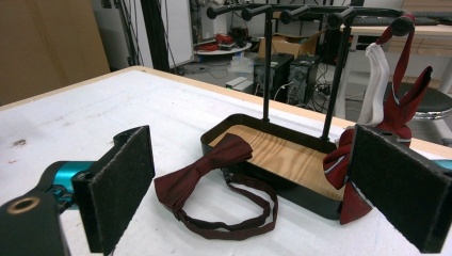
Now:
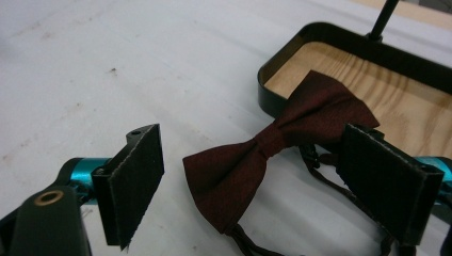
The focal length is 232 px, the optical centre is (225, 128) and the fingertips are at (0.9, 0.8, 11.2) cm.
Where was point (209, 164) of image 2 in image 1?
[169, 179]
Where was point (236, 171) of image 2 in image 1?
[183, 179]
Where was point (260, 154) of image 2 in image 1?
[196, 170]
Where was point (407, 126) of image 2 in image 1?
[283, 161]
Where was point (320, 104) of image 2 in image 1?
[229, 146]
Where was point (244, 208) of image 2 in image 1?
[186, 196]
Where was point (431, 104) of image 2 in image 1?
[296, 151]
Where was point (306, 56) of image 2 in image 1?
[233, 131]
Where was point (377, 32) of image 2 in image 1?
[266, 117]
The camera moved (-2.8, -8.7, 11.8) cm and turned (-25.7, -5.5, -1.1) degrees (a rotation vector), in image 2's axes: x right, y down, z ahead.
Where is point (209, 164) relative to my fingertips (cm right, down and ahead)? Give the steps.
Same point in image 1: (169, 179)
Lens distortion: small
With the camera's turn undone = (169, 179) rotated by (25.7, 5.5, 1.1) degrees = (192, 72)
Shift in y = 72 - 164 = -92 px
Pixels from centre = 72 - 128 = -56 px
Depth = (focal length * move down - pixels from centre * move ahead) / shift = (232 * (-8.7) - (-56) * 11.8) / (-92) = (-2018.4 - (-660.8)) / (-92) = -1357.6 / (-92) = 14.8 cm
Right of the camera = (x - centre x) * depth / focal length = (209 - 225) * 14.8 / 232 = -1.0 cm
Down from the camera = (y - centre y) * depth / focal length = (164 - 128) * 14.8 / 232 = 2.3 cm
Offset = (right, down, depth) - fingertips = (-1.0, 2.3, 14.8) - (0.9, 0.8, 11.2) = (-1.9, 1.5, 3.6) cm
Between the fingers? no
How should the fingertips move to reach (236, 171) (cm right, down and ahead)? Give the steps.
Same point in image 1: (183, 179)
Lens distortion: small
With the camera's turn undone = (183, 179) rotated by (25.7, 5.5, 1.1) degrees = (206, 72)
Shift in y = 72 - 171 = -99 px
Pixels from centre = 72 - 128 = -56 px
Depth = (focal length * move down - pixels from centre * move ahead) / shift = (232 * (-8.7) - (-56) * 11.8) / (-99) = (-2018.4 - (-660.8)) / (-99) = -1357.6 / (-99) = 13.7 cm
Right of the camera = (x - centre x) * depth / focal length = (236 - 225) * 13.7 / 232 = 0.6 cm
Down from the camera = (y - centre y) * depth / focal length = (171 - 128) * 13.7 / 232 = 2.5 cm
Offset = (right, down, depth) - fingertips = (0.6, 2.5, 13.7) - (0.9, 0.8, 11.2) = (-0.3, 1.7, 2.5) cm
Between the fingers? no
